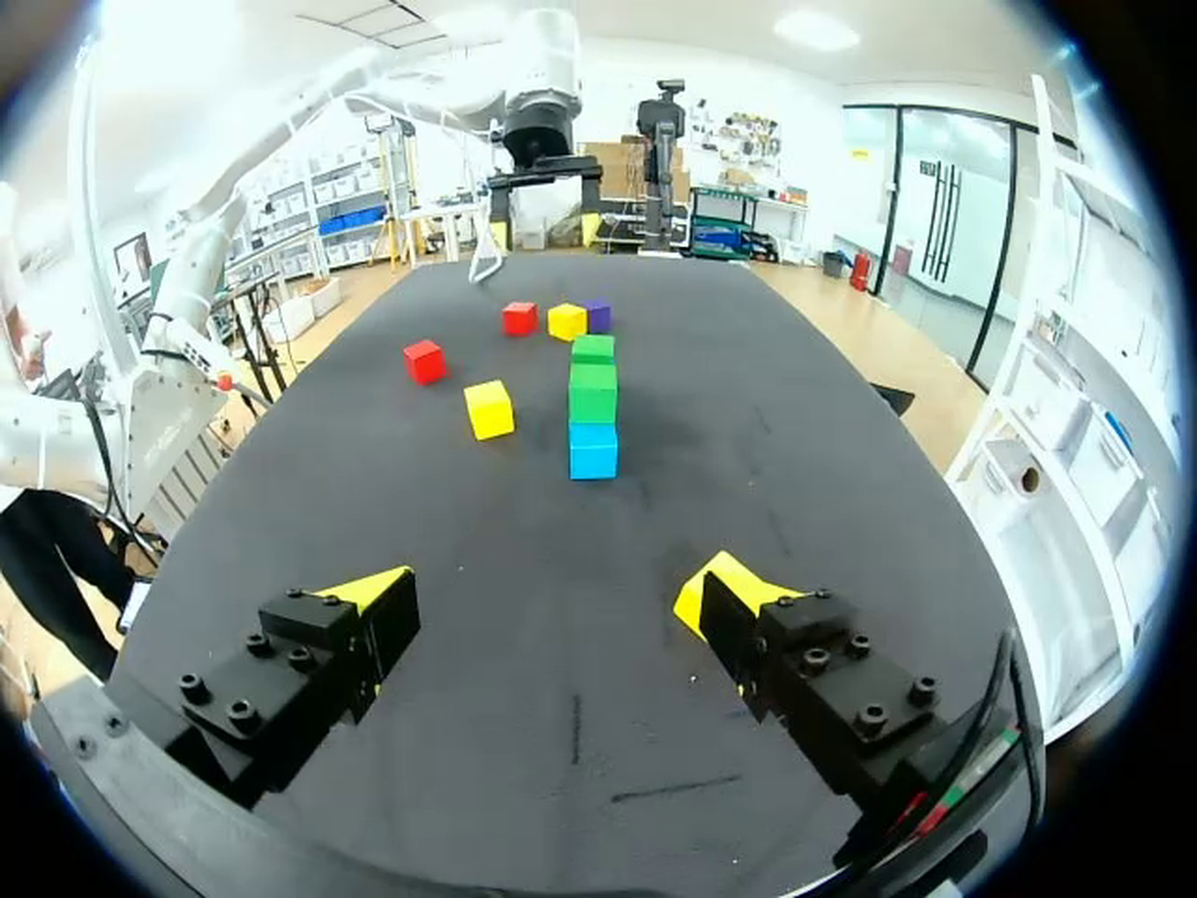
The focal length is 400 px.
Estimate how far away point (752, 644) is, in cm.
7.1
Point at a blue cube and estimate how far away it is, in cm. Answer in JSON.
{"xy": [591, 440], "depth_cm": 25.0}
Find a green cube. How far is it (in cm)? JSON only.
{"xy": [591, 382], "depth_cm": 24.7}
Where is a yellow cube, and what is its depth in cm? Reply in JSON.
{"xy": [489, 403], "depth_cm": 28.2}
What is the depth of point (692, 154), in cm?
351.2
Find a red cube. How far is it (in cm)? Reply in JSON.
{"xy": [425, 356], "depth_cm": 34.8}
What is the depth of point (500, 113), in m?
0.39
